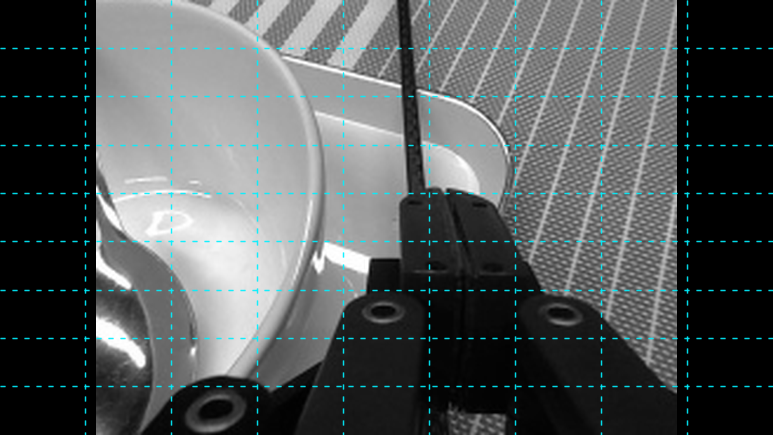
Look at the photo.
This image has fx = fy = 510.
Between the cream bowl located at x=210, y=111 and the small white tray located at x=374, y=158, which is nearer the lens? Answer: The cream bowl.
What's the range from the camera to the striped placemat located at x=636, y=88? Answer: 0.190 metres.
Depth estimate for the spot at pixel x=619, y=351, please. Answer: 0.063 metres.
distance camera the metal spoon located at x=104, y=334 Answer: 0.121 metres.
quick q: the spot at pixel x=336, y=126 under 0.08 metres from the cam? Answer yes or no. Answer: No.
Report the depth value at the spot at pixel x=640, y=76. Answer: 0.193 metres.
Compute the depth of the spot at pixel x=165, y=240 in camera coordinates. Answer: 0.155 metres.
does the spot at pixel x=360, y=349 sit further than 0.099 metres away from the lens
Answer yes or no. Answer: No.
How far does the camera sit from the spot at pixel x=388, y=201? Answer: 0.170 metres.
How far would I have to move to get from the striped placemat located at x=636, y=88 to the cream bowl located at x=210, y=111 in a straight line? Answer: 0.152 metres.
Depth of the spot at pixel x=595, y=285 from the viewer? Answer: 0.153 metres.
